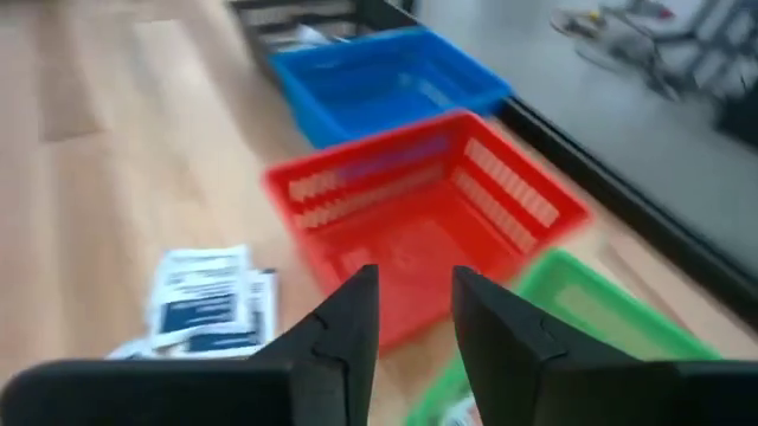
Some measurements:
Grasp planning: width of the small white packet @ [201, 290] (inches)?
2.0in
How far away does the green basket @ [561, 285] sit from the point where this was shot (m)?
0.195m or so.
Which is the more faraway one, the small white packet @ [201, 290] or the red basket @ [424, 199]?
The farther one is the red basket.
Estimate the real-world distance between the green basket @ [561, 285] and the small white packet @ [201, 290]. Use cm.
19.2cm or so.
